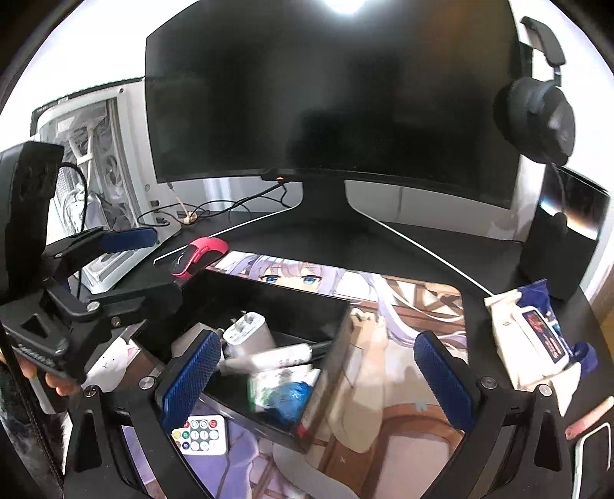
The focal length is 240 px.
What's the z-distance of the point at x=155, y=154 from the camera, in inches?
Somewhere near 14 inches.
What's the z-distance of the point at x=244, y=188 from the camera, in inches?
Somewhere near 23 inches.
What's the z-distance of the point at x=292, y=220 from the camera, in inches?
Somewhere near 19 inches.
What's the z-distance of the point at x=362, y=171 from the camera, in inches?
Somewhere near 10 inches.
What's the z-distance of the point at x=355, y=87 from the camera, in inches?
Somewhere near 8 inches.
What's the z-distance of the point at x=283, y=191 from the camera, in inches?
Somewhere near 20 inches.
